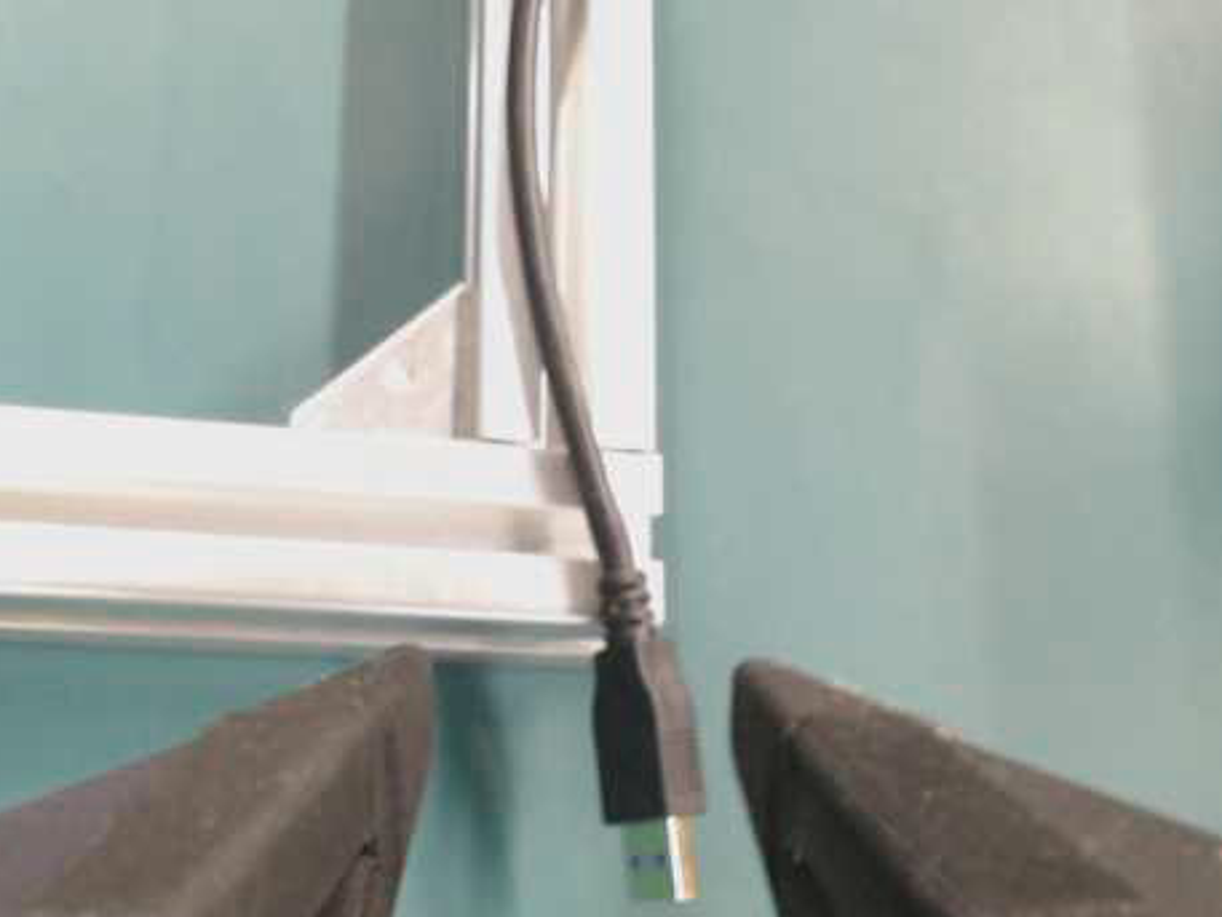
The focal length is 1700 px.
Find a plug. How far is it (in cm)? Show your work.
Pixel: (645, 709)
Edge pixels: (635, 630), (664, 898)
Size in pixels = √((664 - 635)² + (898 - 630)²) = 270 px
Physical size ≈ 4.2 cm
Distance from the camera = focal length × physical size / size in pixels = 1700 × 4.2 / 270 = 26.4 cm
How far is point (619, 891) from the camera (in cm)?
28.8
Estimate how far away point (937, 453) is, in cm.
32.3
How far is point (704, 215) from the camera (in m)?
0.327
